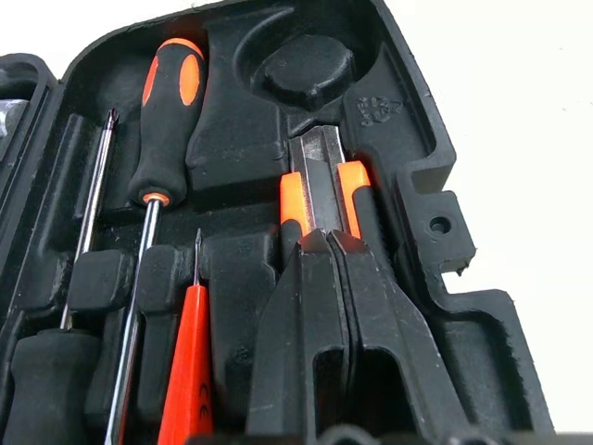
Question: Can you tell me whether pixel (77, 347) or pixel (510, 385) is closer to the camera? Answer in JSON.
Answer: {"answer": "pixel (510, 385)"}

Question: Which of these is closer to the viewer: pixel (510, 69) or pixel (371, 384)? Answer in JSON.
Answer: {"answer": "pixel (371, 384)"}

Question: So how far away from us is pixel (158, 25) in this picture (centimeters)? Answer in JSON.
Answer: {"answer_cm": 16.1}

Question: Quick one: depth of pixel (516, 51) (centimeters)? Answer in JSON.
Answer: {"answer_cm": 14.9}

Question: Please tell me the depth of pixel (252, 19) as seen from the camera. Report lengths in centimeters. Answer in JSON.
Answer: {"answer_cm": 15.7}

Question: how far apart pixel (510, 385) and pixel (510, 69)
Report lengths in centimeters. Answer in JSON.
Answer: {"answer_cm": 12.3}

